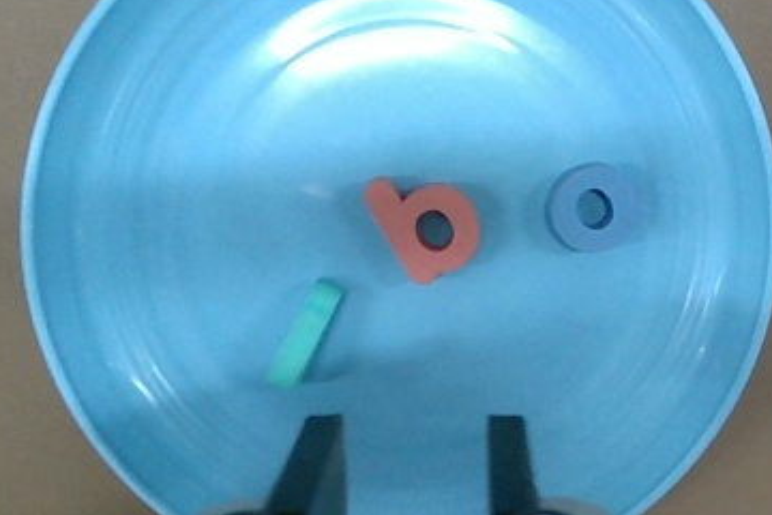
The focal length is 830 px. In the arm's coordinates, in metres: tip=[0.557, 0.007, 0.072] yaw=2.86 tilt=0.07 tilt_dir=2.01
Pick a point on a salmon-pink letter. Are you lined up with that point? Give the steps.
Salmon-pink letter: pixel (419, 230)
Going straight down, the gripper lands at: (417, 330)
Error right in the picture ~ 0.002 m
Error up in the picture ~ 0.030 m
Picture right, in the arm's axes = (cos(yaw), sin(yaw)) = (cos(2.86), sin(2.86)) = (-0.961, 0.278)
Picture up, in the arm's axes = (-sin(yaw), cos(yaw)) = (-0.278, -0.961)
Move = error right * picture right + error up * picture up = 0.002 * (-0.961, 0.278) + 0.030 * (-0.278, -0.961) = (-0.010, -0.028) m
Target = tip + move = (0.557, 0.007) + (-0.010, -0.028) = (0.547, -0.021) m
Distance to move = sqrt((-0.010)**2 + (-0.028)**2) = 0.030 m
Lined up (within 0.02 m)? 0.030 >= 0.02, so no
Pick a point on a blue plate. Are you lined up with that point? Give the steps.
Blue plate: pixel (161, 142)
Going straight down, the gripper lands at: (417, 330)
Error right in the picture ~ -0.067 m
Error up in the picture ~ 0.057 m
Picture right, in the arm's axes = (cos(yaw), sin(yaw)) = (cos(2.86), sin(2.86)) = (-0.961, 0.278)
Picture up, in the arm's axes = (-sin(yaw), cos(yaw)) = (-0.278, -0.961)
Move = error right * picture right + error up * picture up = -0.067 * (-0.961, 0.278) + 0.057 * (-0.278, -0.961) = (0.049, -0.073) m
Target = tip + move = (0.557, 0.007) + (0.049, -0.073) = (0.606, -0.066) m
Distance to move = sqrt(0.049**2 + (-0.073)**2) = 0.088 m
Lined up (within 0.02 m)? 0.088 >= 0.02, so no
